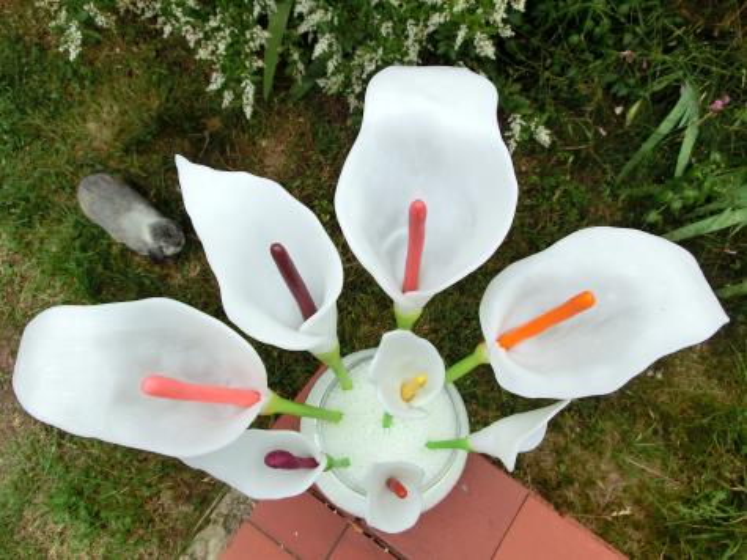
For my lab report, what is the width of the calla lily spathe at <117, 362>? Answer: 0.17 metres.
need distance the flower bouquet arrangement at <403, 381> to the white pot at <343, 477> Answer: 0.30 metres.
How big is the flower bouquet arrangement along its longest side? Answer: 0.80 metres.
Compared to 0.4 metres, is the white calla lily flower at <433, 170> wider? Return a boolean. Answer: False
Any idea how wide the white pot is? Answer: 0.23 metres.
